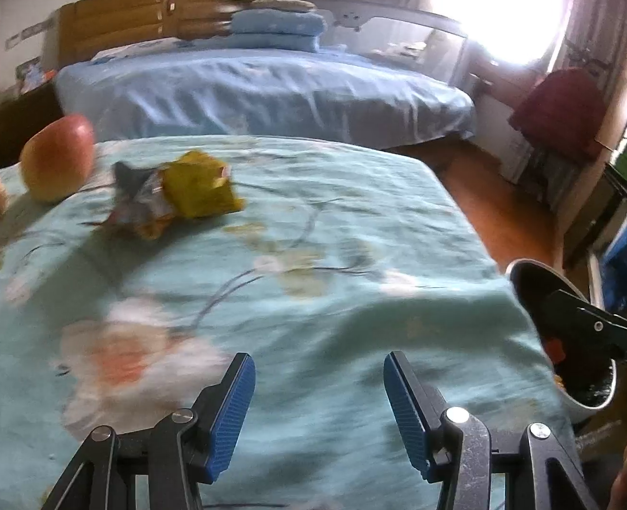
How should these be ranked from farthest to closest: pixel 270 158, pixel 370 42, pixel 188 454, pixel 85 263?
1. pixel 370 42
2. pixel 270 158
3. pixel 85 263
4. pixel 188 454

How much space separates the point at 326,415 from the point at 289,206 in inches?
6.61

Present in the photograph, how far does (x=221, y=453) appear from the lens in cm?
6.6

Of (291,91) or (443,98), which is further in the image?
(443,98)

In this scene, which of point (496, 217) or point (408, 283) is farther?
point (496, 217)

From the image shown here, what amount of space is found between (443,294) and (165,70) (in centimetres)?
53.8

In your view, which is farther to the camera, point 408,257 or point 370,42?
point 370,42

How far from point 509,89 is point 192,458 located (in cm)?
269.7

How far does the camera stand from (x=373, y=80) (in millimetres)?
719

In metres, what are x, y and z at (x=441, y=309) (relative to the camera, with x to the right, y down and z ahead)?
(0.083, 0.034, 0.177)

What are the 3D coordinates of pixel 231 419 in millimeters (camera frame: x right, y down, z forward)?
(-26, 51, 79)

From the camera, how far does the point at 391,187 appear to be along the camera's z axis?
0.968 feet

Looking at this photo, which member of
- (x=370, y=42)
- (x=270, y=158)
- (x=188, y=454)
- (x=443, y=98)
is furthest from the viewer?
(x=370, y=42)

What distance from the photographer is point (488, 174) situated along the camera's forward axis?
184.1cm

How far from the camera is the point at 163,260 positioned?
18.1 cm

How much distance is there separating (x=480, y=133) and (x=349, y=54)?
1263mm

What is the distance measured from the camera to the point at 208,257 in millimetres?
189

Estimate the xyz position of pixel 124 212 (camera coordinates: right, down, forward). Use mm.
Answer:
(-131, -32, 173)

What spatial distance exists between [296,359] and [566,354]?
382 millimetres

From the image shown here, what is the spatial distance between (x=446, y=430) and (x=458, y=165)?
2.096 meters

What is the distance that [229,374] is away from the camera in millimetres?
95

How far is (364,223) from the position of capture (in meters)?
0.244

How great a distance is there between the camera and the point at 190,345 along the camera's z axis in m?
0.140
